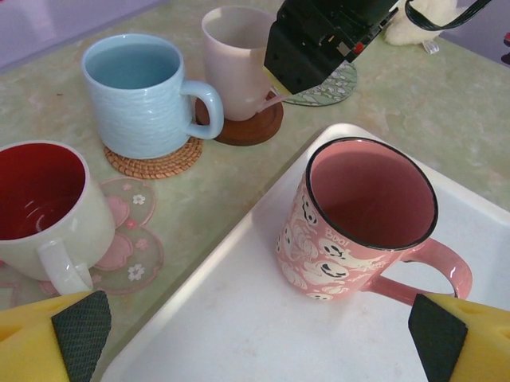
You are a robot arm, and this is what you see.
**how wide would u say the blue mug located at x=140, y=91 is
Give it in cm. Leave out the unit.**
10

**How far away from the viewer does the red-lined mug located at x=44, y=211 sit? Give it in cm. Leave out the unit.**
27

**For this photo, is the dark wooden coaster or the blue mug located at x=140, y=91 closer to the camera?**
blue mug

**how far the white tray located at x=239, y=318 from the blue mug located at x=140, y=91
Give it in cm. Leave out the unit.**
21

